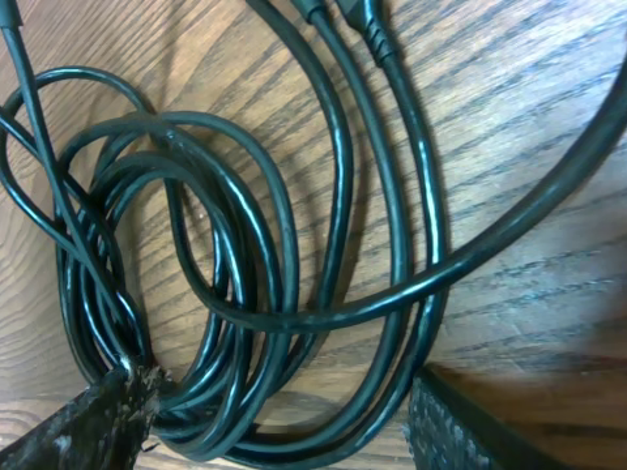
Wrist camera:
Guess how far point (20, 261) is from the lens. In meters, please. 0.239 m
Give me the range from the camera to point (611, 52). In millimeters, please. 80 mm
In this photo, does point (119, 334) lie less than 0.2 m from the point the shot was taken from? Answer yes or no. yes
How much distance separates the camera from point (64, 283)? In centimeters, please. 15.9 cm
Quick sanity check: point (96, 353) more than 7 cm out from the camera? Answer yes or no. yes
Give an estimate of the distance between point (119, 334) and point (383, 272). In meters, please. 0.107 m
